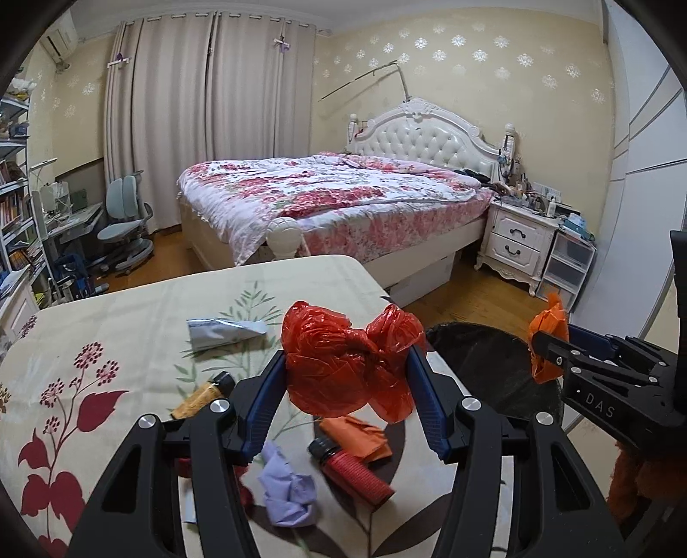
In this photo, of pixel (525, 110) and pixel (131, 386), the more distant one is pixel (525, 110).
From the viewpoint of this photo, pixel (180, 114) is 1.8 m away.
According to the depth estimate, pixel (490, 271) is 1.9 m from the camera.
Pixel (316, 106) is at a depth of 2.9 m.
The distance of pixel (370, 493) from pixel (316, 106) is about 3.8 m.
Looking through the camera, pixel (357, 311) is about 0.3 m away.
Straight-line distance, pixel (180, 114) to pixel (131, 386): 2.9 m.
